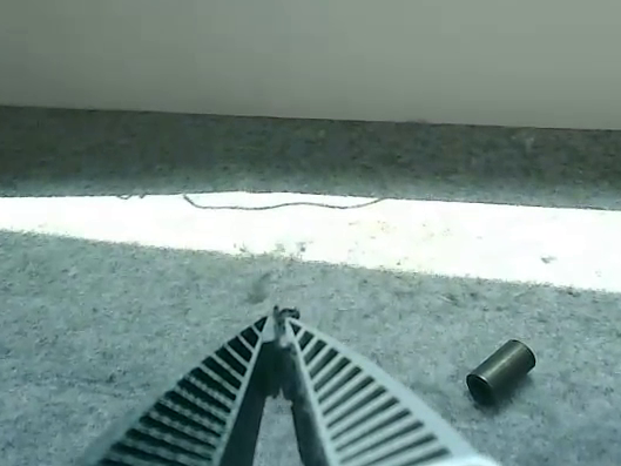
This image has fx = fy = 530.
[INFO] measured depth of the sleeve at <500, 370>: 26 centimetres
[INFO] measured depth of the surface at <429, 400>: 27 centimetres
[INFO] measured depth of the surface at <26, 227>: 38 centimetres
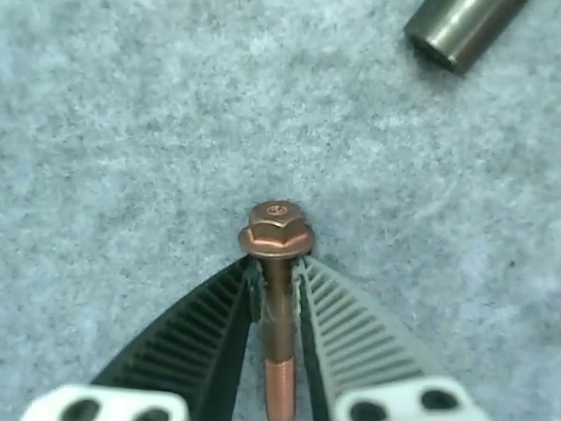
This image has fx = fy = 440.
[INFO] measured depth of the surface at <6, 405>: 14 centimetres
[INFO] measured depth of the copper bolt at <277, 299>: 11 centimetres
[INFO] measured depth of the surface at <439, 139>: 10 centimetres
